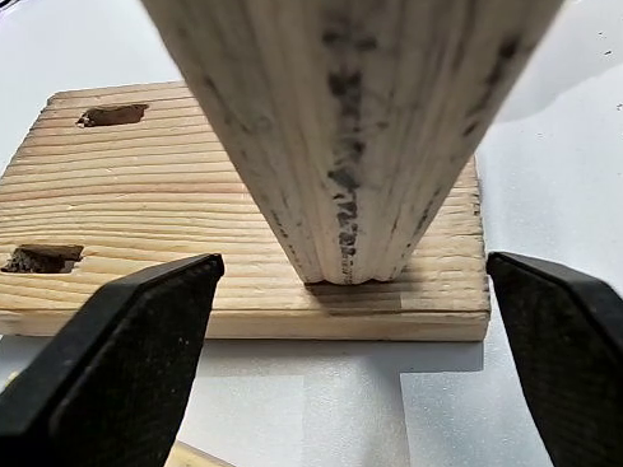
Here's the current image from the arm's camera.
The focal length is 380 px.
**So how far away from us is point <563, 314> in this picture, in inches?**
around 2.5 inches

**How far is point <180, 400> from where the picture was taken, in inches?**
around 3.1 inches

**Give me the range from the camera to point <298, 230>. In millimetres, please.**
around 87 millimetres

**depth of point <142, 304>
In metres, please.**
around 0.067 metres

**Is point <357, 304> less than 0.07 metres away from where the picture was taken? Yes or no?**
no

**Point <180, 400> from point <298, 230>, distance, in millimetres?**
around 42 millimetres

